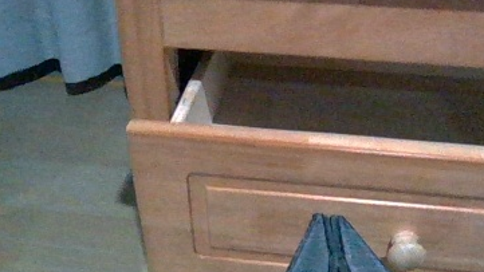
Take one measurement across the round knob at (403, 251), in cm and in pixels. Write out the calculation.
True span ~ 2.3 cm
Opposite edges: (394, 236), (413, 268)
Span in pixels = sqrt((413 - 394)**2 + (268 - 236)**2) = 37 px
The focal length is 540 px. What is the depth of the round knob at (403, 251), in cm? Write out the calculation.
Distance = focal length * true span / span in pixels = 540 * 2.3 / 37 = 33.6 cm
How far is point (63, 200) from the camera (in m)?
0.810
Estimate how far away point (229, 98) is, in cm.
55.9
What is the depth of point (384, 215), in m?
0.347
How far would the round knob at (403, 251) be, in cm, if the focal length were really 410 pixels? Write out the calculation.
Distance = focal length * true span / span in pixels = 410 * 2.3 / 37 = 25.5 cm
